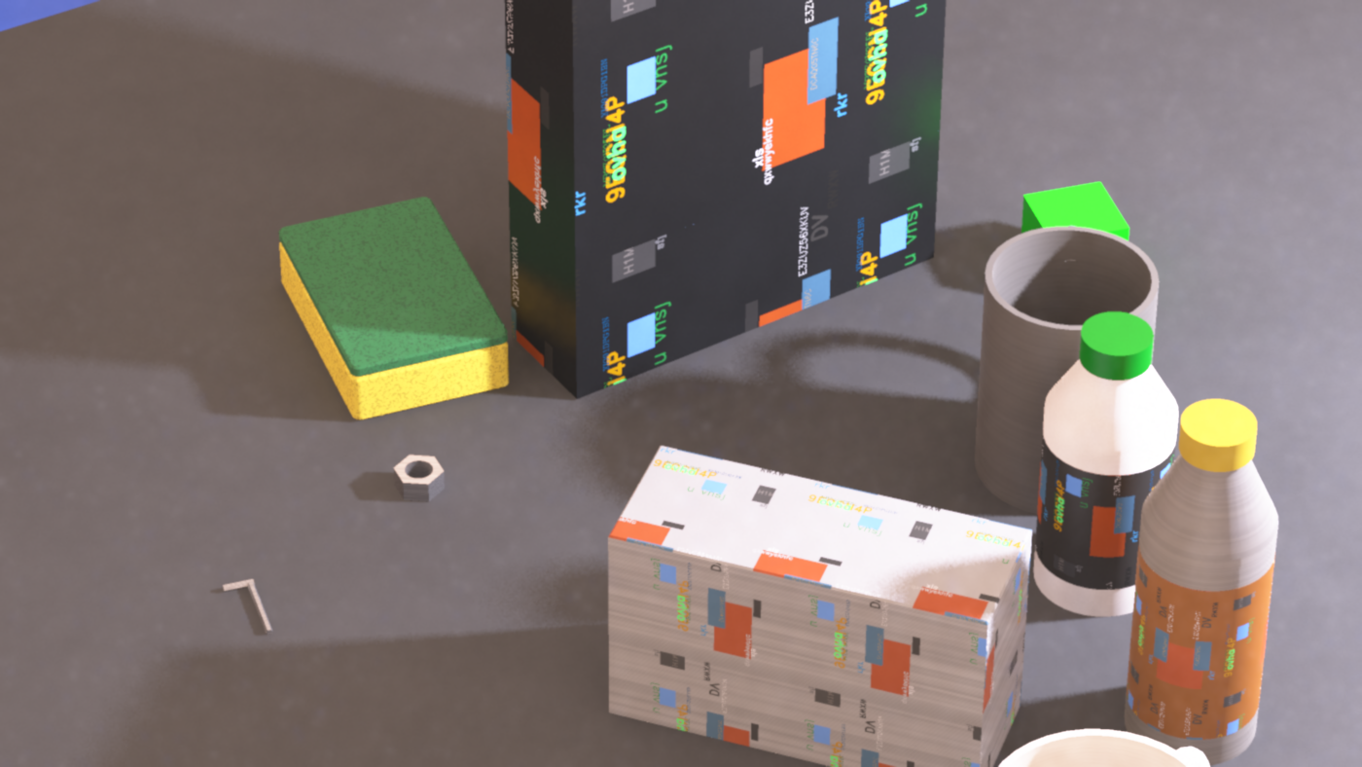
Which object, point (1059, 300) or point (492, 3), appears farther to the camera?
point (492, 3)

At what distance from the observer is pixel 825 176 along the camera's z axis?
214.4 centimetres

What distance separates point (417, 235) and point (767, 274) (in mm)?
163

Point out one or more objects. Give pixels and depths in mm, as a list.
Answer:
- sponge (393, 308): 2133 mm

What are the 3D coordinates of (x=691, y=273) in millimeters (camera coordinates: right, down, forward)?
(5, -49, 2129)

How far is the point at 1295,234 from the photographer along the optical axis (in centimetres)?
223.3

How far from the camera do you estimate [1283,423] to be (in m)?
2.120

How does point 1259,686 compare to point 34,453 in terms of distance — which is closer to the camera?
point 1259,686

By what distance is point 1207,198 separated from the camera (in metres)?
2.256

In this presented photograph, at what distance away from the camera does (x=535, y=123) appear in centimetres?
206.9

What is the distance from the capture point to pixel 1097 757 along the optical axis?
5.891 feet

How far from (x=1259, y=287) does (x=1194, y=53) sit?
0.194 metres

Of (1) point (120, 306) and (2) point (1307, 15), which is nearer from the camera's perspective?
(1) point (120, 306)

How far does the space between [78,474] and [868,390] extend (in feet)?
1.168

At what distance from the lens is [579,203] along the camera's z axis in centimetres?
206.5

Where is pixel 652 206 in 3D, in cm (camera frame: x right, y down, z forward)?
(-1.3, -7.8, 209.1)

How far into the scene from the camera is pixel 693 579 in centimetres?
190.5

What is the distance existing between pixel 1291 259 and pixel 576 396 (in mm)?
350
